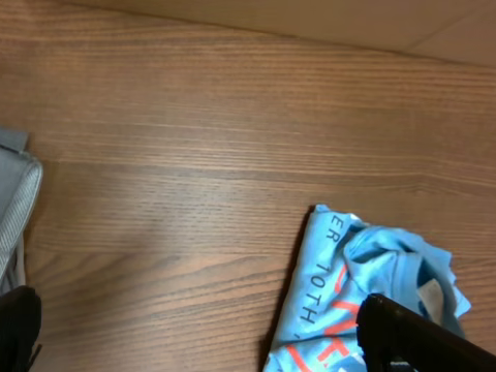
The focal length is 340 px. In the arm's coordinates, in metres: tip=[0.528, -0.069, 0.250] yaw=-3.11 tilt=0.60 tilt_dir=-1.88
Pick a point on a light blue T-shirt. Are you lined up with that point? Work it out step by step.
Light blue T-shirt: pixel (360, 258)
Spot straight below the gripper: (144, 244)
Offset right in the image ~ 0.216 m
Offset up in the image ~ -0.013 m
Image right, in the arm's axes = (cos(yaw), sin(yaw)) = (cos(-3.11), sin(-3.11)) = (-1.000, -0.032)
Image up, in the arm's axes = (-sin(yaw), cos(yaw)) = (0.032, -1.000)
Move = offset right * image right + offset up * image up = 0.216 * (-1.000, -0.032) + (-0.013) * (0.032, -1.000) = (-0.216, 0.006) m
Target = tip + move = (0.528, -0.069) + (-0.216, 0.006) = (0.312, -0.063) m
Distance to move = sqrt((-0.216)**2 + 0.006**2) = 0.216 m
Lined up (within 0.02 m)? 0.216 >= 0.02, so no
